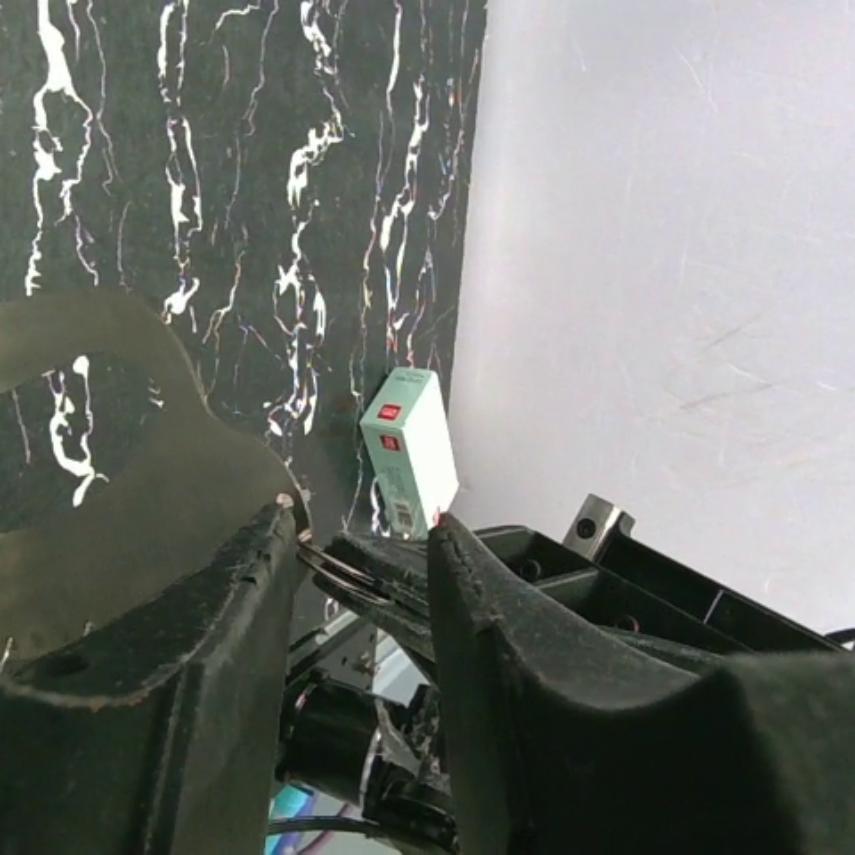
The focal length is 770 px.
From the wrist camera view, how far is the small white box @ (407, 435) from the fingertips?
335 mm.
